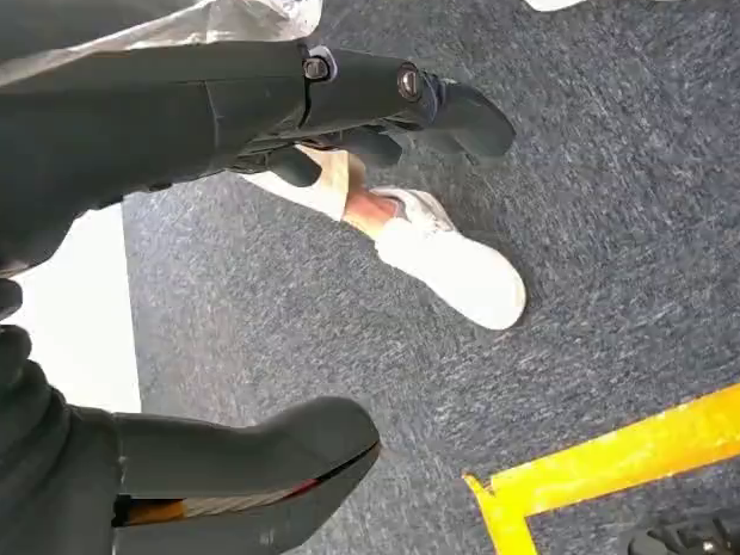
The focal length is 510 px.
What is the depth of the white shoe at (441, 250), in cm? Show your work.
Actual size: about 20.8 cm
Endpoints: (393, 218), (523, 307)
Apparent size = sqrt((523 - 393)^2 + (307 - 218)^2) = 158 px
Depth = focal length * actual size / apparent size = 510 * 20.8 / 158 = 67.1 cm
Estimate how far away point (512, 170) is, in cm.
70.9
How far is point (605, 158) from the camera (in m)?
0.620
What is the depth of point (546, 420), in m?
0.646
